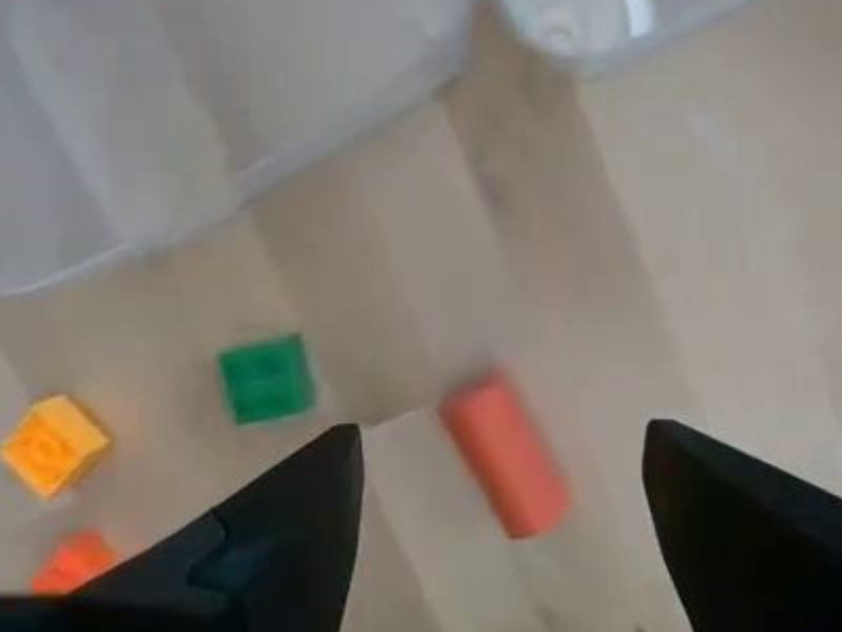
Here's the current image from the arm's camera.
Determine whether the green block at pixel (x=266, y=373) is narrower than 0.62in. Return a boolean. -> false
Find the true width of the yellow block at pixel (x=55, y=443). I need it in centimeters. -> 3.9cm
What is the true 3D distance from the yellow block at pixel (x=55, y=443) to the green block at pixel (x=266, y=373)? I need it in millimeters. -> 106mm
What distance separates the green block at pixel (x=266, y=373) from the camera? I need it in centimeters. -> 28.1cm
